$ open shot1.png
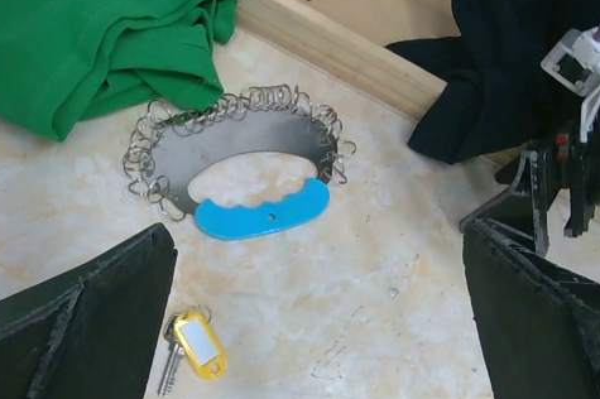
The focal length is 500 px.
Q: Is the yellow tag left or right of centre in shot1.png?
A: left
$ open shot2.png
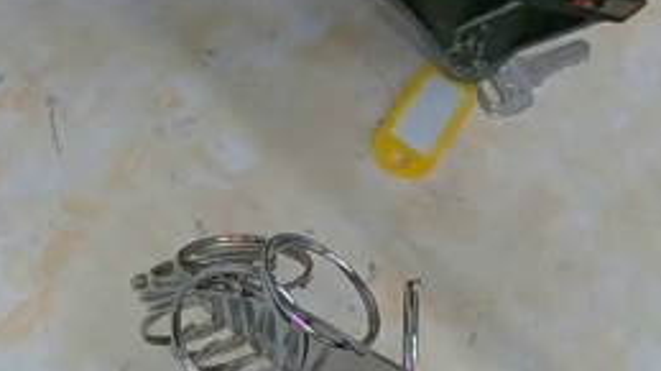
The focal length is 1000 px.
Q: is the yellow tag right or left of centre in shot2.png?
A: right
